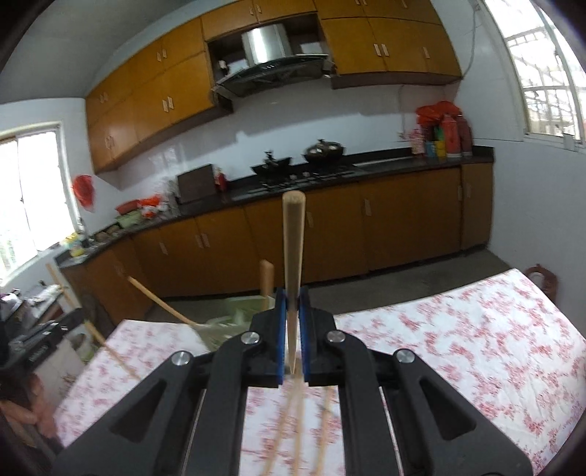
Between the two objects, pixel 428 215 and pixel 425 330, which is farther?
pixel 428 215

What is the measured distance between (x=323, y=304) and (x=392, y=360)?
1.427 m

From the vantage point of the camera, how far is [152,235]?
1.551 meters

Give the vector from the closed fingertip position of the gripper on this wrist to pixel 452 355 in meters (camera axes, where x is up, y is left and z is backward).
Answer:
(-0.163, -0.273, -0.142)

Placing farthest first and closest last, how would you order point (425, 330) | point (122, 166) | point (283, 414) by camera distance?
point (122, 166) → point (425, 330) → point (283, 414)

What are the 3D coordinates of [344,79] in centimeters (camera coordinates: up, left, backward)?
(116.4, -38.2, -130.7)

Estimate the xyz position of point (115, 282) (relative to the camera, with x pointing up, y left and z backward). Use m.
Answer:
(-0.336, 1.369, -1.332)

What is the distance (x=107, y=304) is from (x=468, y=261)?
2.774 m

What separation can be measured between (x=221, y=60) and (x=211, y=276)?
185.2 centimetres

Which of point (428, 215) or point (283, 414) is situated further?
point (428, 215)

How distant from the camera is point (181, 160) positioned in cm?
187.6

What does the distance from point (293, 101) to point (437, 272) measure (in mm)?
1752

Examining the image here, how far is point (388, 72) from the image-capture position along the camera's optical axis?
1.164 metres

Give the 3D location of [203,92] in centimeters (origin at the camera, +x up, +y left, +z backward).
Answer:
(107.1, 64.6, -130.3)

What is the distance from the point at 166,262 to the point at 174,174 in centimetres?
88.4

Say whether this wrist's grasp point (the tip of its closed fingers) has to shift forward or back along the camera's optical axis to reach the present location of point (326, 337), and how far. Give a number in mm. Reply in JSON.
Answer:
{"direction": "back", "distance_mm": 52}

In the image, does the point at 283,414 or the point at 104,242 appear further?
the point at 104,242

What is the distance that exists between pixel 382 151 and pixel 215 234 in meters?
1.485

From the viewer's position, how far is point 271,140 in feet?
5.764

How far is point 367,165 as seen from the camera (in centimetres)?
160.1

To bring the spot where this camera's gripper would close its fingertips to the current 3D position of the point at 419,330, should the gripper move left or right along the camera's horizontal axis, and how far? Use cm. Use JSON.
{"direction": "right", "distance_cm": 24.3}

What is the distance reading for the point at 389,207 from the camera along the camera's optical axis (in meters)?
1.335

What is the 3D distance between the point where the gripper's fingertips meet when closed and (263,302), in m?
0.216

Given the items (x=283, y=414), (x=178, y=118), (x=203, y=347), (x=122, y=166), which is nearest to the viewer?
(x=283, y=414)

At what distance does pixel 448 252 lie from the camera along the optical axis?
1.415 metres

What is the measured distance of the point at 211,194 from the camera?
6.252 feet

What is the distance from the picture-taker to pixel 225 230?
1.484 meters
